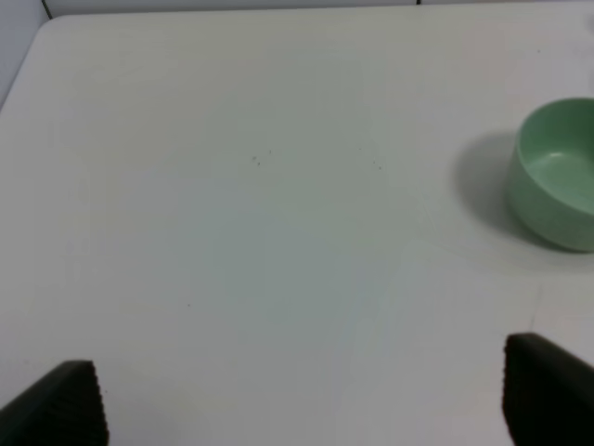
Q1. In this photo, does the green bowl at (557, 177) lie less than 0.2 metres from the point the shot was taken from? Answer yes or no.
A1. No

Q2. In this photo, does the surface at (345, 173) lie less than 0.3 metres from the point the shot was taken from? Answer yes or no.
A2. No

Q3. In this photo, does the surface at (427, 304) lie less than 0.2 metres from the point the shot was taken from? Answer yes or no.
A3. No

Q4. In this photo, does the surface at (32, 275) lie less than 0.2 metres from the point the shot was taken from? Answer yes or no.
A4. No

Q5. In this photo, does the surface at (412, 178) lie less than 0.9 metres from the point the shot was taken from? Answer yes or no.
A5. Yes

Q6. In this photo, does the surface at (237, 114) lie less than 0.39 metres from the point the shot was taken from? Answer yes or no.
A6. No

